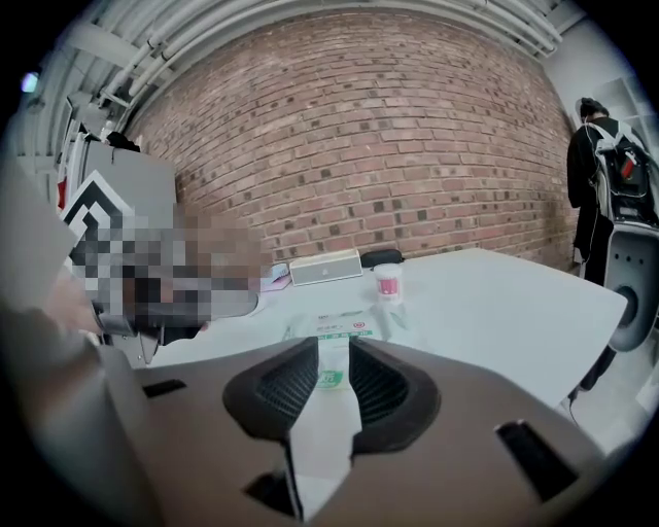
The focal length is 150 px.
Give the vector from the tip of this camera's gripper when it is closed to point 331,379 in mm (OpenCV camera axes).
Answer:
(5, 72, 39)

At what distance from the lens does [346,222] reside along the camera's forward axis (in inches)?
24.12

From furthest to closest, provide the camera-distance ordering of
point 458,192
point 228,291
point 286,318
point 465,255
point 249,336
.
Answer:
point 458,192 → point 465,255 → point 286,318 → point 249,336 → point 228,291

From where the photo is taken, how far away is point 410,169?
0.54 m

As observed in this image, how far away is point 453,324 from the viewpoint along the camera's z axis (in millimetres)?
198

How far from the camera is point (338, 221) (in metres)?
0.61

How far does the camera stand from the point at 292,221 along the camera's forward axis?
630mm

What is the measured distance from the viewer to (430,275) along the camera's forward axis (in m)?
0.40

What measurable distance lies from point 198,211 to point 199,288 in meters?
0.88

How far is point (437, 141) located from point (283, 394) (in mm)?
878

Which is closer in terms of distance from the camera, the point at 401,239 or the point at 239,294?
the point at 239,294

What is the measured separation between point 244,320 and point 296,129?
29.58 inches

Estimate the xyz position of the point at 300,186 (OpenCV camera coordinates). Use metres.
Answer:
(-0.136, -0.314, 0.596)

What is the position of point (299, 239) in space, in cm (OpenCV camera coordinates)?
(-14.4, -10.1, 64.4)

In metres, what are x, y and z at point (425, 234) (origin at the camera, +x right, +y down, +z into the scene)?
(0.388, -0.122, 0.593)

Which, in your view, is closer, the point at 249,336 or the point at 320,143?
the point at 249,336

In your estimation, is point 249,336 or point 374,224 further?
point 374,224

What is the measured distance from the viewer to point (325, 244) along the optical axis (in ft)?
2.10

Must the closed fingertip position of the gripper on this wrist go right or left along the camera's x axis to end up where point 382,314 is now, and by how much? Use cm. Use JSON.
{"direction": "right", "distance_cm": 7.6}

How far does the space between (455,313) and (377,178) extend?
54.6 centimetres

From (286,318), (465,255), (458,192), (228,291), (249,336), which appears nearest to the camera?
(228,291)

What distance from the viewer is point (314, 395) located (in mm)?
145

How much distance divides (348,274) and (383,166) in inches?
17.85

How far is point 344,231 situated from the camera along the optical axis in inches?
24.42

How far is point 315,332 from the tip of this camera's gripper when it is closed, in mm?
103

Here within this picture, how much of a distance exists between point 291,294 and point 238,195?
0.54m

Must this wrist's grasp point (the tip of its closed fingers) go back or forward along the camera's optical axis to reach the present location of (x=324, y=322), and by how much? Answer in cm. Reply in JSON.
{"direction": "forward", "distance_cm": 12.0}
